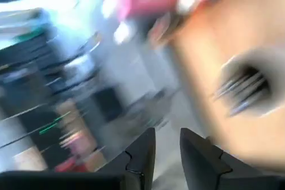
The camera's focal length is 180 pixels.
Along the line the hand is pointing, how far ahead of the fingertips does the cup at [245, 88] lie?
0.165 meters.
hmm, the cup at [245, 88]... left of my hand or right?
From what I can see, right.
